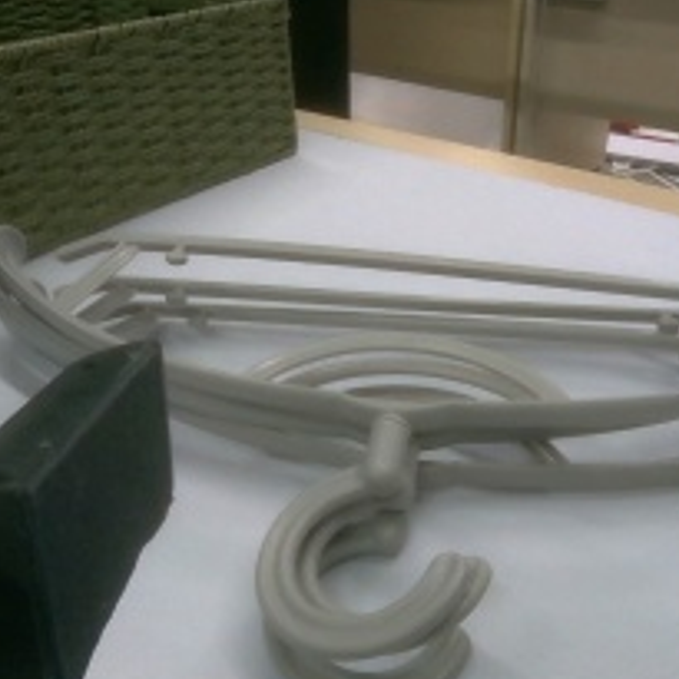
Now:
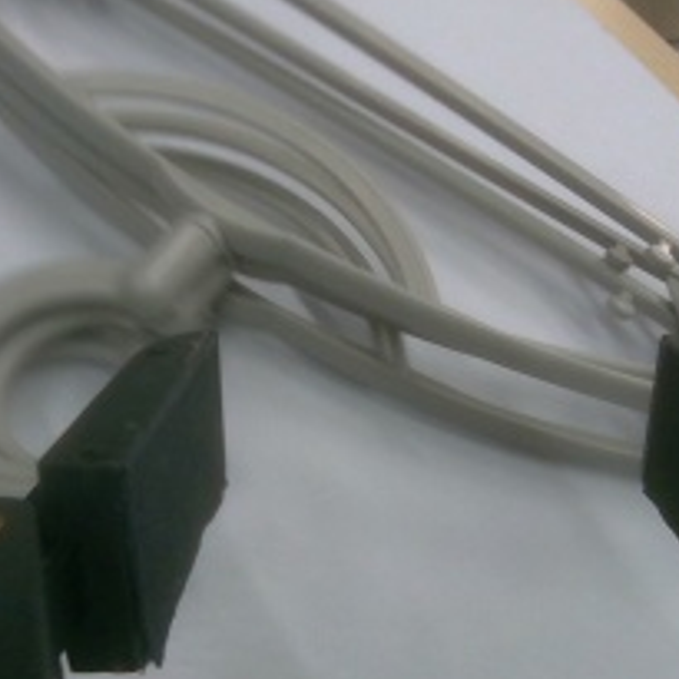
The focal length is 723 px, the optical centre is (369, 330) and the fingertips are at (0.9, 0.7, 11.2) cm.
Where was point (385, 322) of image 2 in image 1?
[540, 437]
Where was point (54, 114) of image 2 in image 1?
[249, 400]
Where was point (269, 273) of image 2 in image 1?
[445, 438]
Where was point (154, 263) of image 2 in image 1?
[375, 456]
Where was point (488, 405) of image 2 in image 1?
[645, 462]
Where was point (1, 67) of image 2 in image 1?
[194, 392]
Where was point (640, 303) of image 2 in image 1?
out of view
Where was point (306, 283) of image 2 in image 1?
[475, 431]
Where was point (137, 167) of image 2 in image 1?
[322, 407]
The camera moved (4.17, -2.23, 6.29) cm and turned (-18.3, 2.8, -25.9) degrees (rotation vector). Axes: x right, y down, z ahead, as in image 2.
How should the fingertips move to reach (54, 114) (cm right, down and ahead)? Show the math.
In image 1: (249, 400)
Lens distortion: small
Corrected for the turn = (249, 400) rotated by (18.3, -2.8, 25.9) degrees = (243, 102)
Disparity in x = 243 - 54 = 189 px
Pixels from centre = 243 - 369 = -126 px
Depth = (focal length × move right - pixels from centre × move ahead) / disparity = (723 × 4.17 - (-126) × 6.29) / 189 = (3014.91 - (-792.54)) / 189 = 3807.45 / 189 = 20.1 cm
Right of the camera = (x - centre x) × depth / focal length = (54 - 369) × 20.1 / 723 = -8.8 cm
Down from the camera = (y - centre y) × depth / focal length = (114 - 330) × 20.1 / 723 = -6.0 cm
Offset = (right, down, depth) - fingertips = (-8.8, -6.0, 20.1) - (0.9, 0.7, 11.2) = (-9.7, -6.7, 8.9) cm
Between the fingers? no
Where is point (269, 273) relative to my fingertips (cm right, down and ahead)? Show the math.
In image 1: (445, 438)
Lens distortion: small
Corrected for the turn = (445, 438) rotated by (18.3, -2.8, 25.9) degrees = (407, 227)
Disparity in x = 407 - 269 = 138 px
Pixels from centre = 407 - 369 = 38 px
Depth = (focal length × move right - pixels from centre × move ahead) / disparity = (723 × 4.17 - 38 × 6.29) / 138 = (3014.91 - 239.02) / 138 = 2775.89 / 138 = 20.1 cm
Right of the camera = (x - centre x) × depth / focal length = (269 - 369) × 20.1 / 723 = -2.8 cm
Down from the camera = (y - centre y) × depth / focal length = (273 - 330) × 20.1 / 723 = -1.6 cm
Offset = (right, down, depth) - fingertips = (-2.8, -1.6, 20.1) - (0.9, 0.7, 11.2) = (-3.7, -2.3, 8.9) cm
Between the fingers? no
